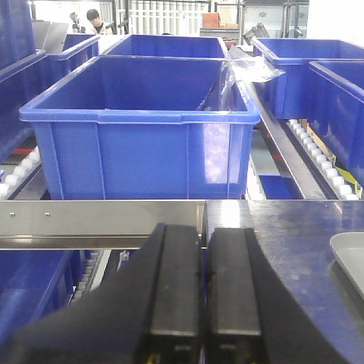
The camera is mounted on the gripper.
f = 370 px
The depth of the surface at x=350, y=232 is 43.0 cm.
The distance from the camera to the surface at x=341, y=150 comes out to 77.7 cm.
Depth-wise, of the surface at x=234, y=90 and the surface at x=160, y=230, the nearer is the surface at x=160, y=230.
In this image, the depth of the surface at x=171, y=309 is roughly 8.0 cm.
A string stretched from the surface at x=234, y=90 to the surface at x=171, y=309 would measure 70.6 cm.
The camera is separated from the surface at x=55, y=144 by 58.3 cm.
